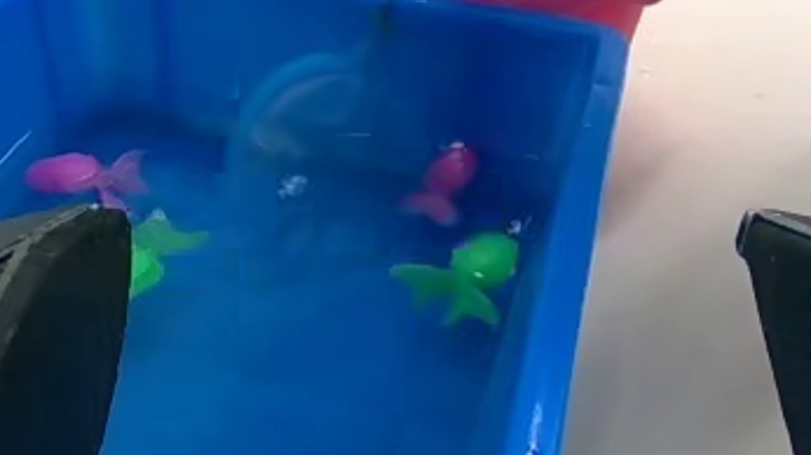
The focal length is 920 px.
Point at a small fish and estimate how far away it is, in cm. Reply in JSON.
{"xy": [448, 174], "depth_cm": 31.0}
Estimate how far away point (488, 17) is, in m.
0.286
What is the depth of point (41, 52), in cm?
30.1
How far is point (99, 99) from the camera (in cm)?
32.8
